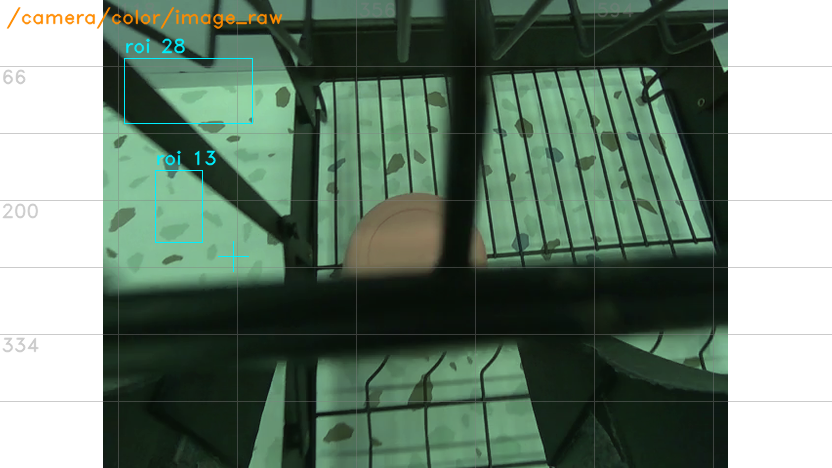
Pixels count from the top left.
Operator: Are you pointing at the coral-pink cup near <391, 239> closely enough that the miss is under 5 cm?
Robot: Yes.
